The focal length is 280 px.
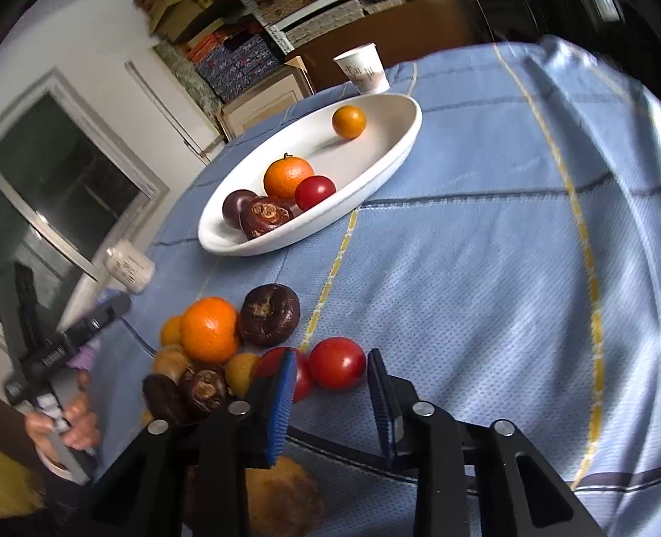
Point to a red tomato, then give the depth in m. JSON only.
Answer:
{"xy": [338, 363], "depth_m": 0.118}

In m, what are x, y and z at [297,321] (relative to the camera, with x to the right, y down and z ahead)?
(-0.020, 0.032, 0.164)

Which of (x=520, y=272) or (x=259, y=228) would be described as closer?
(x=520, y=272)

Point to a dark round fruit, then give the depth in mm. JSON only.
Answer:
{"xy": [269, 314], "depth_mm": 161}

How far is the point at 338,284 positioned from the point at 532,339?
11.9 centimetres

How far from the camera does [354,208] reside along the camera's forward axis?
194 mm

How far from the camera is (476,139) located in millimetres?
196

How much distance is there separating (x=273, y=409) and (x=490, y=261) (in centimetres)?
12.6

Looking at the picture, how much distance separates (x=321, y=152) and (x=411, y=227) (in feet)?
0.609

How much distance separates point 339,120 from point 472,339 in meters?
0.250

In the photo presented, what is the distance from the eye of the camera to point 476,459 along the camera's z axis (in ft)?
0.190

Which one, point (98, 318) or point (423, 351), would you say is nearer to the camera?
point (423, 351)

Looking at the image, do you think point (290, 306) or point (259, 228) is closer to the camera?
point (290, 306)

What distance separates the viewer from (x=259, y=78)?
4.159ft

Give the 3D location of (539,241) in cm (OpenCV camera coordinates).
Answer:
(11.5, -1.7, 11.9)

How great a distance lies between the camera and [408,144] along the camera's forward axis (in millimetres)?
173

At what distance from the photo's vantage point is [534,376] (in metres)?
0.086

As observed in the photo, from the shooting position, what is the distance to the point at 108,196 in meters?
1.070

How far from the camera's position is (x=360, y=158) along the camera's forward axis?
0.254 meters

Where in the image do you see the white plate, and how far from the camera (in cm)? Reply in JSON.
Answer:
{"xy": [393, 162], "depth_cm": 17.4}
